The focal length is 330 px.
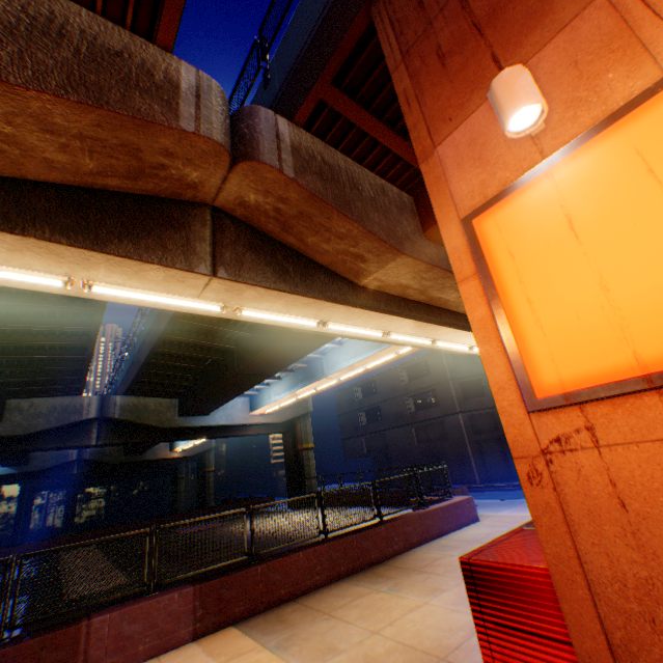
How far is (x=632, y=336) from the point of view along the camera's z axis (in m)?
1.90

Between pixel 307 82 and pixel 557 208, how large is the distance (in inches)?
226

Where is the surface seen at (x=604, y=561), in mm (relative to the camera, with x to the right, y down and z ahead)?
(1666, 1407, 2031)

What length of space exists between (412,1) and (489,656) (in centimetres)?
671

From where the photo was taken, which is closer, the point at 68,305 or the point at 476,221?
the point at 476,221

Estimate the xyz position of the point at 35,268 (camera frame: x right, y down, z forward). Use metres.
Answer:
(-4.36, -0.93, 4.89)

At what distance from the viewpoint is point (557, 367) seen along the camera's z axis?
218 cm

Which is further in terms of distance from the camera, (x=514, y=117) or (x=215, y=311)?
(x=215, y=311)

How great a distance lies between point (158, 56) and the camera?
4.91 metres

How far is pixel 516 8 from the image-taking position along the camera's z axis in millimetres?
2919

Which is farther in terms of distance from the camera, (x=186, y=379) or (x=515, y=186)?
(x=186, y=379)

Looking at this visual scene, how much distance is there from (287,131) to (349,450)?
38.5 metres

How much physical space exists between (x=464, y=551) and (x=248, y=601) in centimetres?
625

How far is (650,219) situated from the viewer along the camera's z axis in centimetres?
190

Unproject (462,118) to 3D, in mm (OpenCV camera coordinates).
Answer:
(1273, -2077, 3235)

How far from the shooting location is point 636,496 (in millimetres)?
1952

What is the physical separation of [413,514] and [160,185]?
12068 mm

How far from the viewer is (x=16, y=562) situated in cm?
606

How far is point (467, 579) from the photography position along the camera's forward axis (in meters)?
2.84

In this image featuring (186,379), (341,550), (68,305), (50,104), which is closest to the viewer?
(50,104)

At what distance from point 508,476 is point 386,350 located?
65.0ft

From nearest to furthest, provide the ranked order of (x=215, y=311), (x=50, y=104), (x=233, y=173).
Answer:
(x=50, y=104) → (x=233, y=173) → (x=215, y=311)

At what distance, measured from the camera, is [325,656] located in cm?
555
